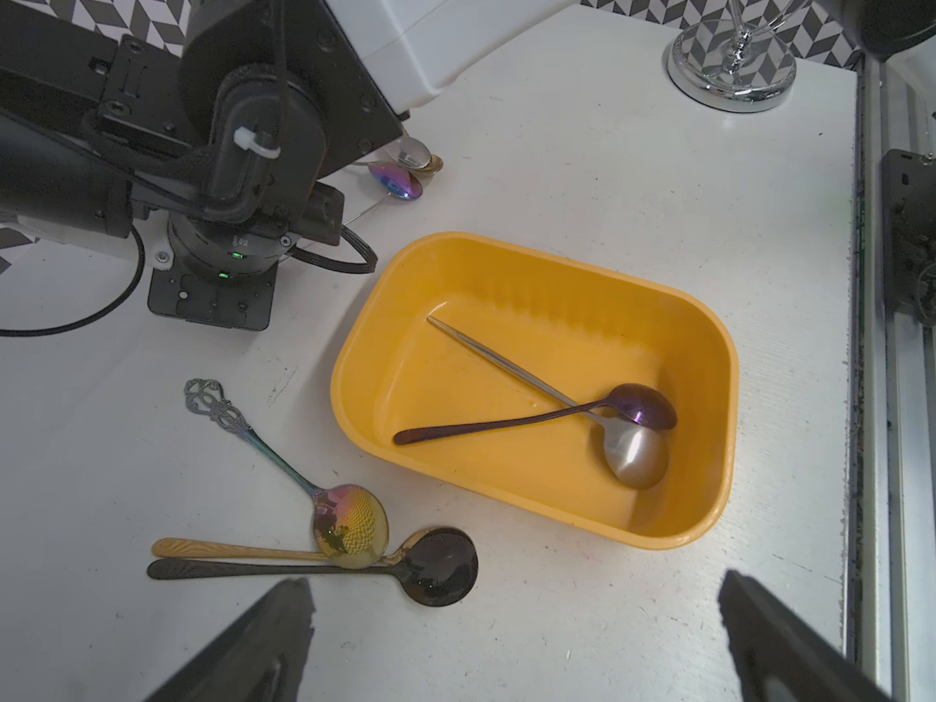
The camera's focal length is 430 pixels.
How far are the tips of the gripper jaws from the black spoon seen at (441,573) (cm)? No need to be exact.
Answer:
19
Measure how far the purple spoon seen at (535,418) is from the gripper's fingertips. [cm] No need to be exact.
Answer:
23
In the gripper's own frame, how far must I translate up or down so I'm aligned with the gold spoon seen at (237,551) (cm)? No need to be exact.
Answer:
down 15
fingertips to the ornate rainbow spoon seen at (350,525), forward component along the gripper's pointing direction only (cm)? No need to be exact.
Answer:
13
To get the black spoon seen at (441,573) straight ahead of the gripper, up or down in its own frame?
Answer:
down
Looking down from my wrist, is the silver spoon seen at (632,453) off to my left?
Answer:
no
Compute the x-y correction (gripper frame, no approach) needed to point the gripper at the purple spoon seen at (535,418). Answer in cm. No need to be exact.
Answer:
right 3, down 10
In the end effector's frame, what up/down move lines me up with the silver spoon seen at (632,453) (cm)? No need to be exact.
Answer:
down 11
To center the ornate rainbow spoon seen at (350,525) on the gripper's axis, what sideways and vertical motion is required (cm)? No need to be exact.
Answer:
left 9, down 13
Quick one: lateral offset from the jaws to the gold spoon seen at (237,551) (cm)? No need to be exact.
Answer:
left 17
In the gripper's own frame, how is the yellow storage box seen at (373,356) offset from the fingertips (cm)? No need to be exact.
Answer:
left 8, down 6, forward 21
